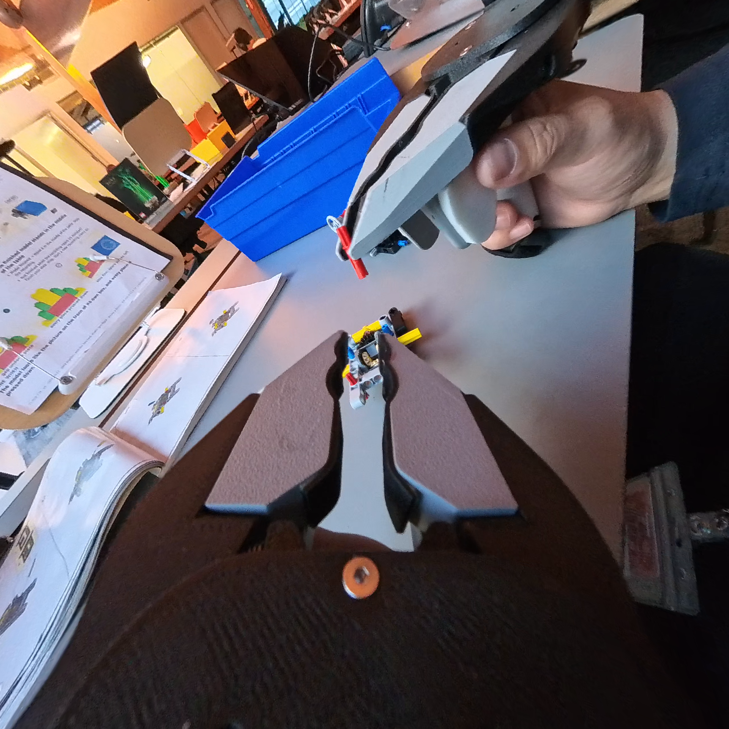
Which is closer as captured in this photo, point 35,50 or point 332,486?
point 332,486

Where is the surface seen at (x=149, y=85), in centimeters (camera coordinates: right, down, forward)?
(-105.0, -135.9, 149.0)

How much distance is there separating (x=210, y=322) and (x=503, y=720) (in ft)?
1.60

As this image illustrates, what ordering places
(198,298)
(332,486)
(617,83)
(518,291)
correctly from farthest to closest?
1. (198,298)
2. (617,83)
3. (518,291)
4. (332,486)

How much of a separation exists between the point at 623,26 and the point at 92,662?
60.4 cm

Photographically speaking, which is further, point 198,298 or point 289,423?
point 198,298

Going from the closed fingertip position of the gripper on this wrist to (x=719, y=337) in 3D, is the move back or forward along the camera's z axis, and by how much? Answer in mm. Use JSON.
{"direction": "forward", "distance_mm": 47}

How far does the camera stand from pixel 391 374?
104 millimetres

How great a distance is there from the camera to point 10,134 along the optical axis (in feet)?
15.24

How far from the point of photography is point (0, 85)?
4.43 m

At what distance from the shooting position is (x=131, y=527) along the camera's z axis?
2.38 inches

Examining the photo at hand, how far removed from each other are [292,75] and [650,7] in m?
0.79

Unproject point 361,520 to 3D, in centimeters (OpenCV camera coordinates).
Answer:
(-0.2, 8.8, 17.3)

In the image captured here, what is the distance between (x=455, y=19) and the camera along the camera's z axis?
0.44 m

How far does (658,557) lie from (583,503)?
0.109 ft

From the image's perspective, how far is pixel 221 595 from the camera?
0.156ft

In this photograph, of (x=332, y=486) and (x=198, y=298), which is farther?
(x=198, y=298)

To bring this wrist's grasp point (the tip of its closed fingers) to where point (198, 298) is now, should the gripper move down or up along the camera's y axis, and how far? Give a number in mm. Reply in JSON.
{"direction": "up", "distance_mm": 107}

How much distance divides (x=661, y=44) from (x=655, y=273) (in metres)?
0.82

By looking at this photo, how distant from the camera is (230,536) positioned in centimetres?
5.9

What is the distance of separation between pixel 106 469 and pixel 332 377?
1.084ft

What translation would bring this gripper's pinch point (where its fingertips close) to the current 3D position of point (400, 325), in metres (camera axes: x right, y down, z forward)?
(0.027, -0.014, 0.075)

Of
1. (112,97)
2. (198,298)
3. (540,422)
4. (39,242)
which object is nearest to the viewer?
(540,422)

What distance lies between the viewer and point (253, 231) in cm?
46.5

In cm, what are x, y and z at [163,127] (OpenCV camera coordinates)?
(-106.0, -125.0, 160.9)

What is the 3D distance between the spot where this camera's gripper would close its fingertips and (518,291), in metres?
0.12

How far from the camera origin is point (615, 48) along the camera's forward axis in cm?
31.9
